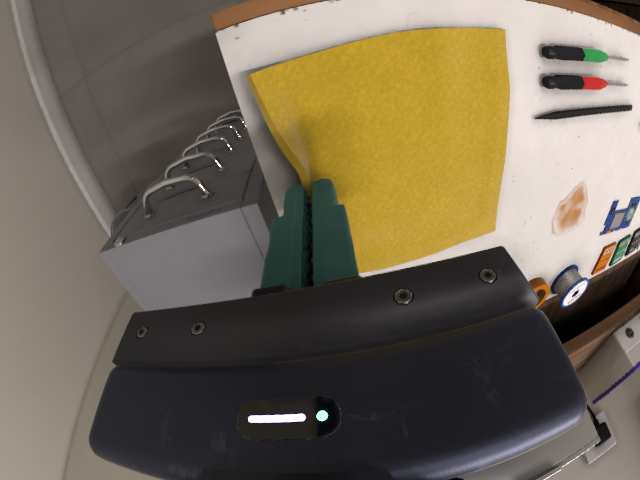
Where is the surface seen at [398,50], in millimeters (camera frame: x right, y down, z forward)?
(40, -95, 118)

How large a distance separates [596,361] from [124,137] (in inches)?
53.24

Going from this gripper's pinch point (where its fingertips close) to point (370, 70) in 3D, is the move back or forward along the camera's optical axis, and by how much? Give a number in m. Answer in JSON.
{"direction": "back", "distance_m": 0.026}

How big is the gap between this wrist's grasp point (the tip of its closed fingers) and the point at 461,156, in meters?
0.097

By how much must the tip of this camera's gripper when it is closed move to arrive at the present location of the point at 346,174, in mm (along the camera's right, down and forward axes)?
(19, -15, 9)

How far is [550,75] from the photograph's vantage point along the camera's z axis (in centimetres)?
12.1

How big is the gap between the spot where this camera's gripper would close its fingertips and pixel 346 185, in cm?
2.5

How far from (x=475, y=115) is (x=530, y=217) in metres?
0.117

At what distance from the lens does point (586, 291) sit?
293 mm

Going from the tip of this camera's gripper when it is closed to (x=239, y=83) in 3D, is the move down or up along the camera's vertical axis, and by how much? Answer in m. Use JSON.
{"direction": "up", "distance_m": 0.058}

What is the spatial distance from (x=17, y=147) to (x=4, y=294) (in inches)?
17.82

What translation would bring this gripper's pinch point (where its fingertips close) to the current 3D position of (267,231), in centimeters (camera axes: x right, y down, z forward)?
(-6.2, 1.2, 20.2)

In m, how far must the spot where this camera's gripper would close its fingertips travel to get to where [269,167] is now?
0.032

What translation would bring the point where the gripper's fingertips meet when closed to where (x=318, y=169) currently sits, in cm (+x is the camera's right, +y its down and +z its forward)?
(0.3, -1.7, 0.5)

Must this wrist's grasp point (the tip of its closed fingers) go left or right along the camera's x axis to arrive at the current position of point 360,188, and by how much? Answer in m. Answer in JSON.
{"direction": "right", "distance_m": 0.028}

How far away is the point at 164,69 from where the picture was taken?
69.2cm

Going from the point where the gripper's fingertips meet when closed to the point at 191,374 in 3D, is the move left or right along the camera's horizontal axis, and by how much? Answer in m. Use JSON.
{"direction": "left", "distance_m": 0.025}

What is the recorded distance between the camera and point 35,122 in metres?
0.556

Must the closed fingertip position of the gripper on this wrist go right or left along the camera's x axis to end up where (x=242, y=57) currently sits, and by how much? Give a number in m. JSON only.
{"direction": "left", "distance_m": 0.035}

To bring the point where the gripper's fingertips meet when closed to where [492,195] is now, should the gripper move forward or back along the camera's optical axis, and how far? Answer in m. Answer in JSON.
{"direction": "forward", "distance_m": 0.023}
